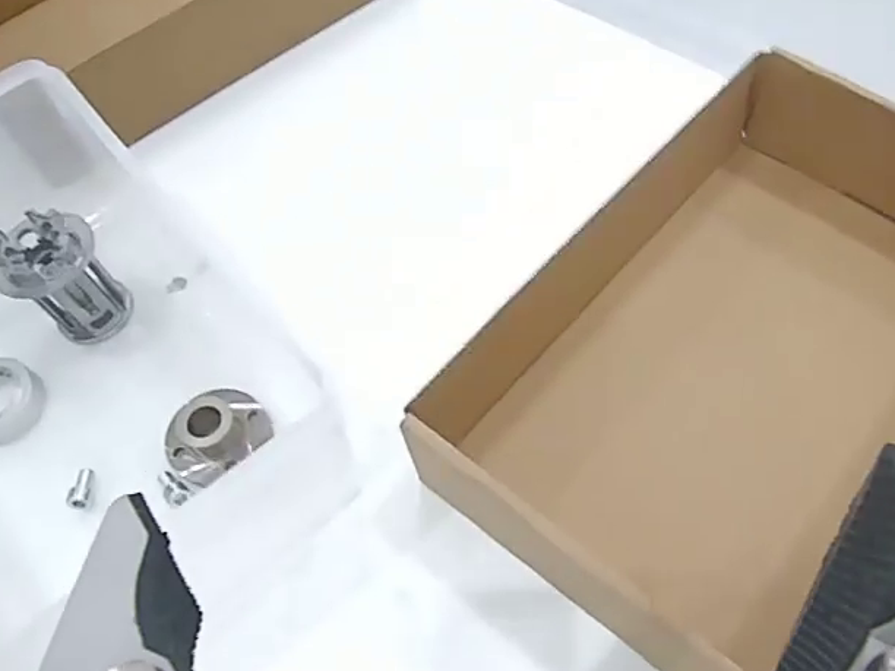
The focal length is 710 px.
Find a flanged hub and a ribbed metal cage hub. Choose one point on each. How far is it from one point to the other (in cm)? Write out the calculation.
Flanged hub: at (212, 426), depth ≈ 36.7 cm
Ribbed metal cage hub: at (53, 272), depth ≈ 35.5 cm
Gap in the image plane ≈ 11.3 cm
Depth gap = 36.7 - 35.5 = 1.2 cm
Distance = √(gap in the image plane² + depth gap²) = √(11.3² + 1.2²) = 11.4 cm
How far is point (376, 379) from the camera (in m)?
0.385
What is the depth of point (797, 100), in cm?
40.0
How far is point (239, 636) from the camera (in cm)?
32.9
